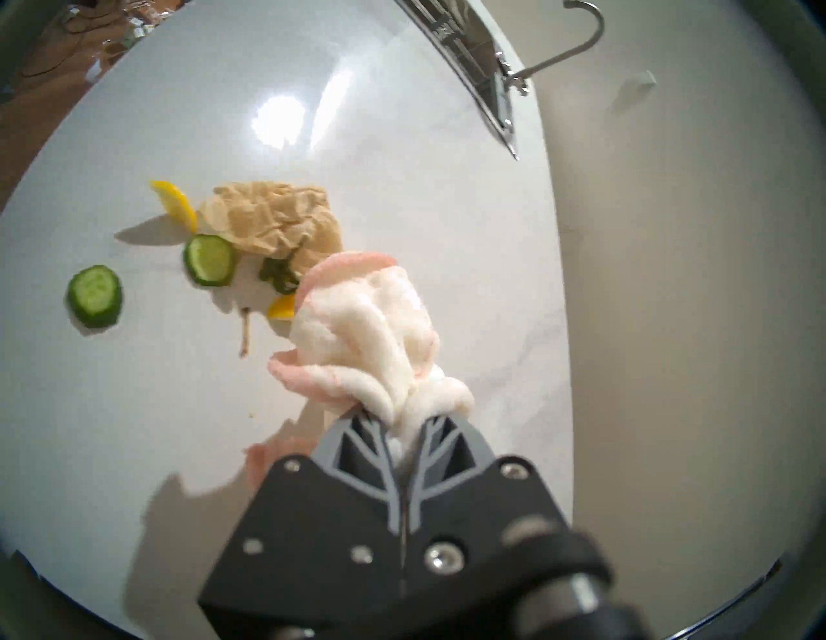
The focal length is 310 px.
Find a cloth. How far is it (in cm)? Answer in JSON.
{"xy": [367, 340], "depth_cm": 9.9}
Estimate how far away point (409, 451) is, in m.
0.089
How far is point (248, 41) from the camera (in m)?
0.206
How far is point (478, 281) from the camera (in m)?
0.420
